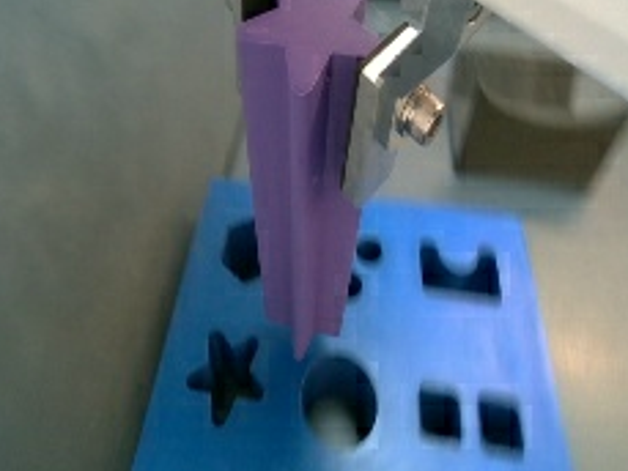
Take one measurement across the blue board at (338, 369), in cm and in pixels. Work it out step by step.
Actual size: about 22.9 cm
Endpoints: (160, 369), (549, 369)
Apparent size = 549 - 160 = 389 px
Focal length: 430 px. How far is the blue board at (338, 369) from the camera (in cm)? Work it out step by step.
Depth = focal length * actual size / apparent size = 430 * 22.9 / 389 = 25.3 cm
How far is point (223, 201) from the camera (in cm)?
31.9
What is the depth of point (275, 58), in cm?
12.2
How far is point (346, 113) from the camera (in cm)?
12.8
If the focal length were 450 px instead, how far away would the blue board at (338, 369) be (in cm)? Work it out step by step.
Depth = focal length * actual size / apparent size = 450 * 22.9 / 389 = 26.5 cm
